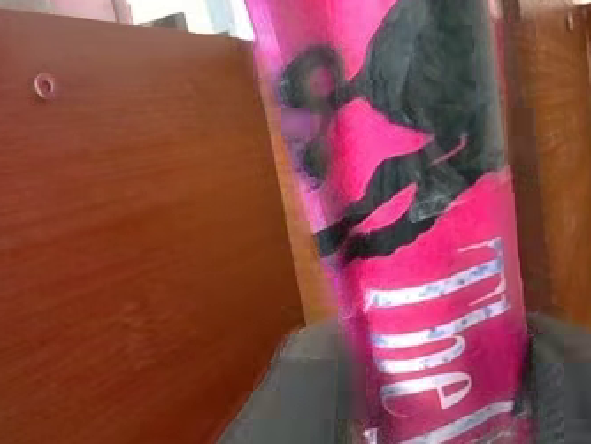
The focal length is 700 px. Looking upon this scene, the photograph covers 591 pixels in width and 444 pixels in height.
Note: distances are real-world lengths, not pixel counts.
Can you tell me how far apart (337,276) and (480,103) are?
2.5cm

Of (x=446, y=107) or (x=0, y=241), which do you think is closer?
(x=446, y=107)

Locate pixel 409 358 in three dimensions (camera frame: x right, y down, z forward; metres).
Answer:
(0.013, 0.016, 0.080)

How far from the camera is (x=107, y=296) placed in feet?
0.74

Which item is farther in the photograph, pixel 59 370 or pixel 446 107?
pixel 59 370

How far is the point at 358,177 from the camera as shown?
0.07 m

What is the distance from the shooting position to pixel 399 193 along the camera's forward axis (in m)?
0.07

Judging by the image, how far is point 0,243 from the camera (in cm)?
19.4

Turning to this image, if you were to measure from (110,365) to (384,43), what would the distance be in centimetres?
17.8

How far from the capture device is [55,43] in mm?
222

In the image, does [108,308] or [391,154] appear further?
[108,308]

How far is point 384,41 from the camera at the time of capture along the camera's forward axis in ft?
0.23

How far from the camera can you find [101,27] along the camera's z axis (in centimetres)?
24.0

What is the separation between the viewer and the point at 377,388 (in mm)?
83

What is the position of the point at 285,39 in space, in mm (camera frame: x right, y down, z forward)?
(-1, -18, 72)

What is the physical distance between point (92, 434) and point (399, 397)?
154 mm

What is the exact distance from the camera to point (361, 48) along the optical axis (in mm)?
70

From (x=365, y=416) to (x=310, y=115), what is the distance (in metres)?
0.04

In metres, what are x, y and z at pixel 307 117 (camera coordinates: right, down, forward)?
(0.001, -0.011, 0.074)
